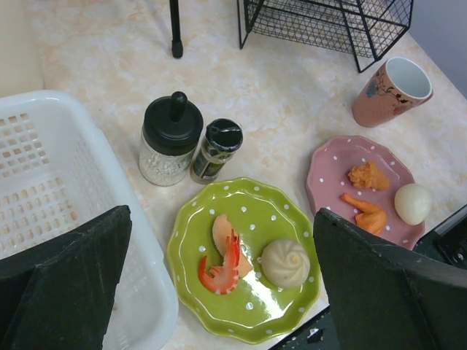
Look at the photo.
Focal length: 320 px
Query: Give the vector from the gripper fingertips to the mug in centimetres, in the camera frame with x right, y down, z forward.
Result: [25.9, -14.2, 30.5]
